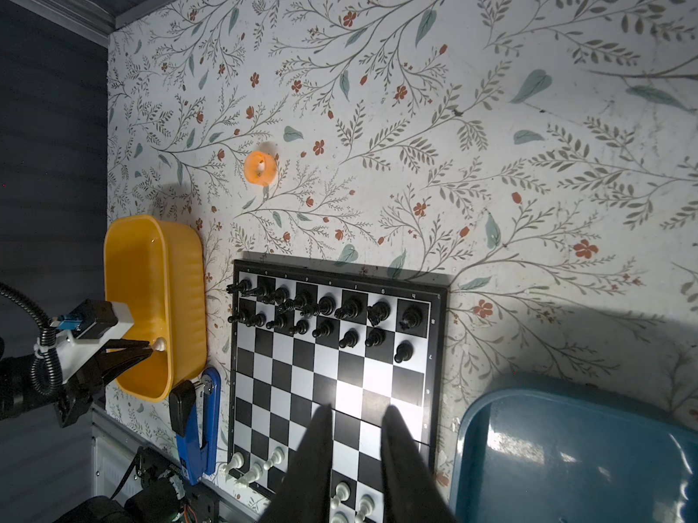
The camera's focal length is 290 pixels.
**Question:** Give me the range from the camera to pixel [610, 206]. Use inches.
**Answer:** Around 8.6 in.

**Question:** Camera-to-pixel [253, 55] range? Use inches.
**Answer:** Around 15.4 in.

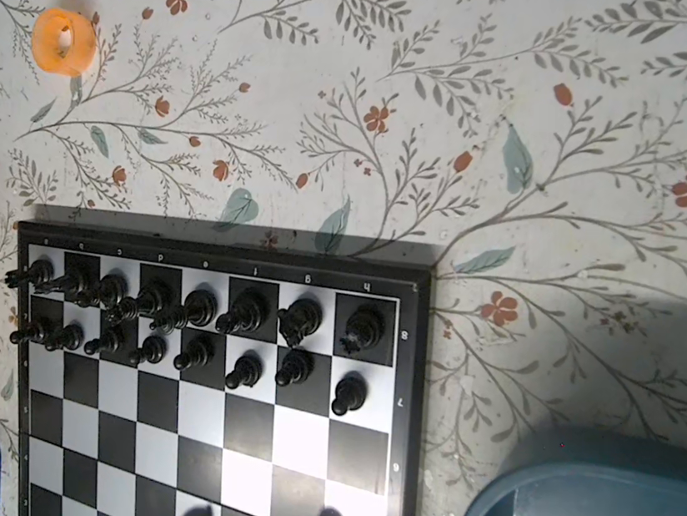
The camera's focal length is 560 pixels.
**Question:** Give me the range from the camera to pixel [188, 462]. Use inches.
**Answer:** Around 13.2 in.

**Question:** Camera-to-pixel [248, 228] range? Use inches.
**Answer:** Around 12.7 in.

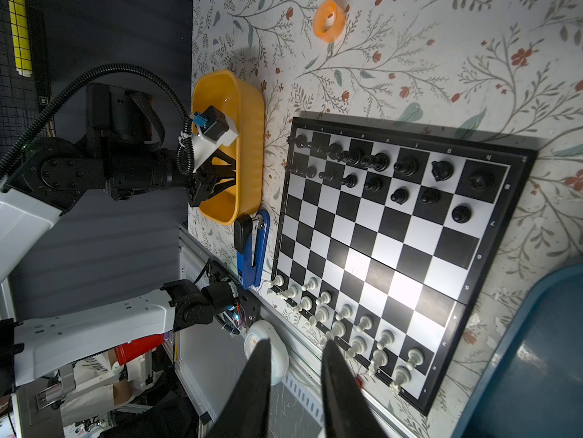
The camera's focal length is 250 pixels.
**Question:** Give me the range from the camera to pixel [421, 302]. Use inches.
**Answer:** Around 10.6 in.

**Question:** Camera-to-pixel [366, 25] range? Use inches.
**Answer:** Around 11.3 in.

